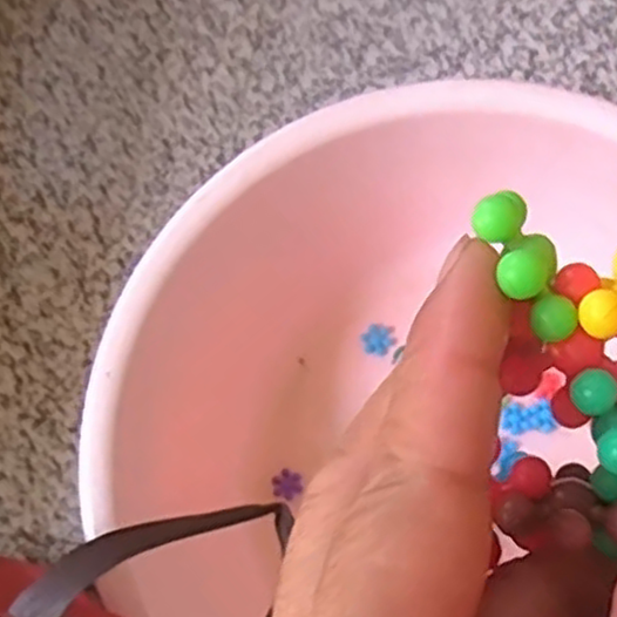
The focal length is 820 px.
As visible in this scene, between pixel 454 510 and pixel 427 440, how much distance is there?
1.0 cm

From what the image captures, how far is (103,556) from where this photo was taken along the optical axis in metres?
0.414

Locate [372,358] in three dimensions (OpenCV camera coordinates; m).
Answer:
(0.056, 0.044, 0.706)

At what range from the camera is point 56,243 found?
79.4 centimetres

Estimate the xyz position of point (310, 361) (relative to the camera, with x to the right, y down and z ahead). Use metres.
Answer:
(0.003, 0.047, 0.712)

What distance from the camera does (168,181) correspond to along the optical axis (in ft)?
2.603

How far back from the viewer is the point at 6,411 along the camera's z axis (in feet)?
2.461

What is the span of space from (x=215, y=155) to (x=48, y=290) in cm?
19.6

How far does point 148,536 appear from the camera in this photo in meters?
0.425

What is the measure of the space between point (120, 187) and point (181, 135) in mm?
75

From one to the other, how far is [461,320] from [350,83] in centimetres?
71.0

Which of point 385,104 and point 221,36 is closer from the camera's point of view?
point 385,104

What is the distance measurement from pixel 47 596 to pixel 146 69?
1.874ft

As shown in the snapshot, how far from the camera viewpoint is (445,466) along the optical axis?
10.6 centimetres

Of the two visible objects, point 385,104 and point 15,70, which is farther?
point 15,70

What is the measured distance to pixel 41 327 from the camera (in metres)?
0.770

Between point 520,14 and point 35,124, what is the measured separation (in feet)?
1.574

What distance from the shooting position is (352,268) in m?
0.690

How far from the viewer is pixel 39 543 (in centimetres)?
70.8

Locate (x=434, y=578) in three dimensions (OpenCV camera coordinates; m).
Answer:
(0.016, 0.034, 0.099)
